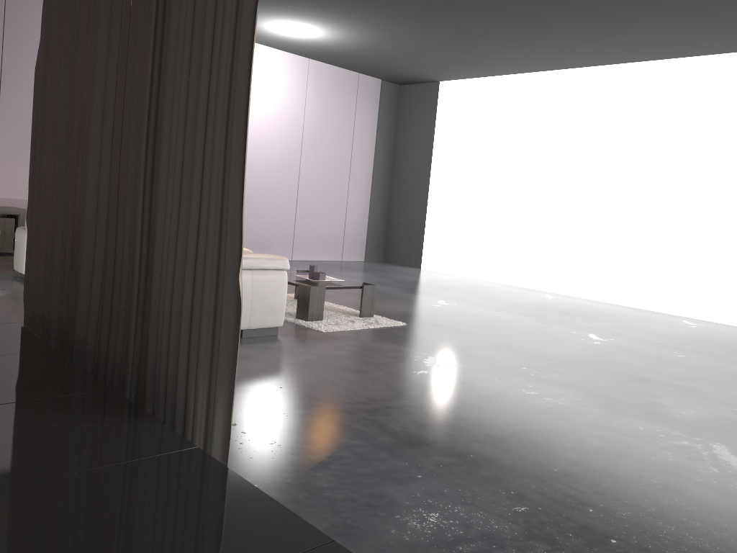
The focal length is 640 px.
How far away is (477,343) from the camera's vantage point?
4.69 m

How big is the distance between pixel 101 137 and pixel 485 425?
2022 mm

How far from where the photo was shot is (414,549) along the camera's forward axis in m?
1.76

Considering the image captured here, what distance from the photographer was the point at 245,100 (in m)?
1.71

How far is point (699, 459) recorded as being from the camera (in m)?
2.68

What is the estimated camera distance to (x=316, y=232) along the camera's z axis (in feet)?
32.3

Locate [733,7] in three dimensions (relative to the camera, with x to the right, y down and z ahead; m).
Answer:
(3.27, -2.12, 5.71)

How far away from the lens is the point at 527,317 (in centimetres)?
615

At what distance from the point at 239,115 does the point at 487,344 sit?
3.38 metres

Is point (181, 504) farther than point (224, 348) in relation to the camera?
No

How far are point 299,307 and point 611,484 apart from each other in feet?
9.74

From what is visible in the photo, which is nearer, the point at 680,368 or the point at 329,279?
the point at 680,368

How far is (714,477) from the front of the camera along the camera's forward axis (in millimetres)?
2498

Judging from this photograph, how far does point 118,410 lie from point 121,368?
0.54m

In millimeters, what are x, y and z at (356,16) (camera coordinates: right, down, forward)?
(-132, -2533, 7083)

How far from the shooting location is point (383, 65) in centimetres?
941

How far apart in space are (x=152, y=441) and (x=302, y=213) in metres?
8.11

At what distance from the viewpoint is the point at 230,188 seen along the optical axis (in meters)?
1.73

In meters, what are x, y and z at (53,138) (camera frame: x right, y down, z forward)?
(-1.41, -0.48, 2.86)

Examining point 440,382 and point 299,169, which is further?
point 299,169

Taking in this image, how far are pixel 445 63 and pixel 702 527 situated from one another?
7624 millimetres

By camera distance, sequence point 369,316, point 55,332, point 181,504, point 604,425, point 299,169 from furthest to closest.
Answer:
point 299,169
point 369,316
point 604,425
point 55,332
point 181,504

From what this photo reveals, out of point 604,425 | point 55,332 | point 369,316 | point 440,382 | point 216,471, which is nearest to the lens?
point 216,471
